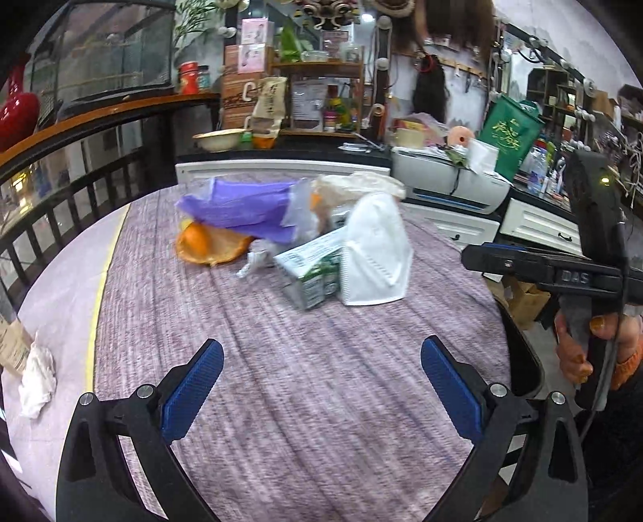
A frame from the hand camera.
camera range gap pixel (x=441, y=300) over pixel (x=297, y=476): 14 cm
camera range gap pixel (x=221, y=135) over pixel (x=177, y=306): 47 cm
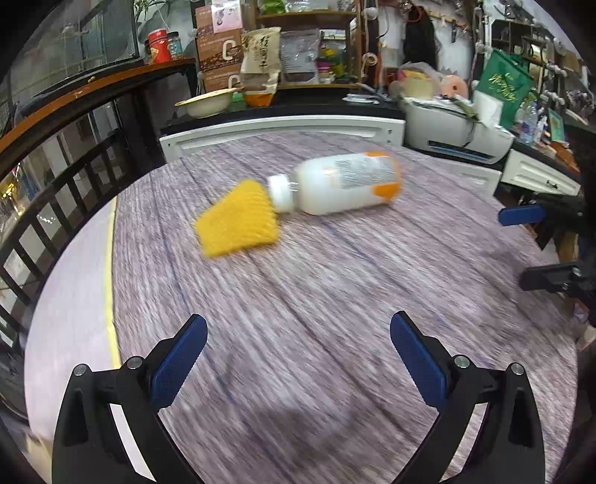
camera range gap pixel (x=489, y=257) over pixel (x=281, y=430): 8 cm
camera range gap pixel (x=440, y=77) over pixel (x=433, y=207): 28 cm
